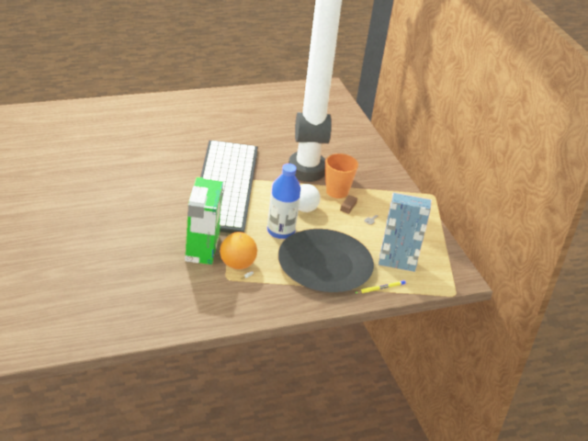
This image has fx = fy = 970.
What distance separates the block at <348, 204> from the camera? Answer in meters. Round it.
2.4 m.
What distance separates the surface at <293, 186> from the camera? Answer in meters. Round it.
2.2 m.
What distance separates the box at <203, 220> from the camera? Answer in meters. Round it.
2.1 m.
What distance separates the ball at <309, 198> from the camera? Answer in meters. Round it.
2.3 m.
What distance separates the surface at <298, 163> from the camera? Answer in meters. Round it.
2.5 m.
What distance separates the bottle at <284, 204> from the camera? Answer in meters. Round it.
2.2 m.
